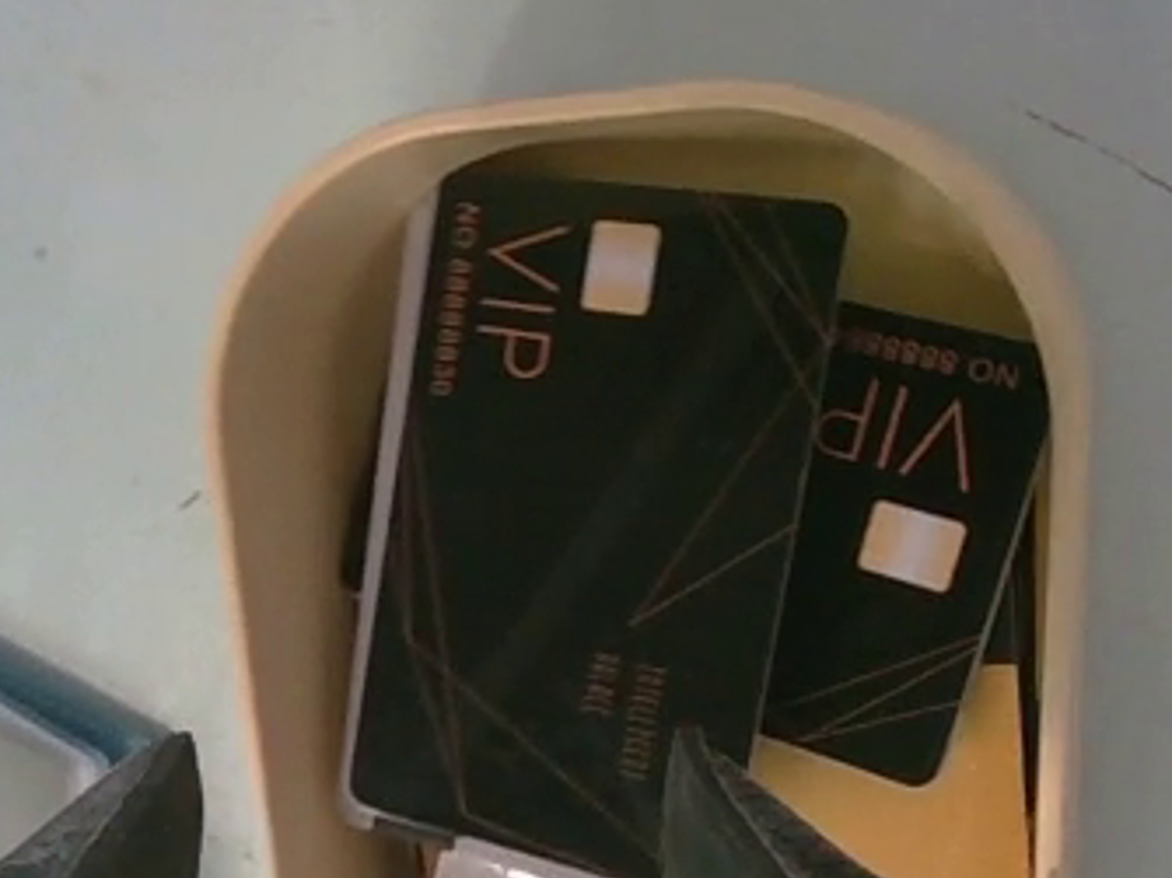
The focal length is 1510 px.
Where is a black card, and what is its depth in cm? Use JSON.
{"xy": [928, 435], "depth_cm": 17.6}
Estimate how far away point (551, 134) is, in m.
0.18
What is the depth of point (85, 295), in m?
0.24
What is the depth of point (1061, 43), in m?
0.17
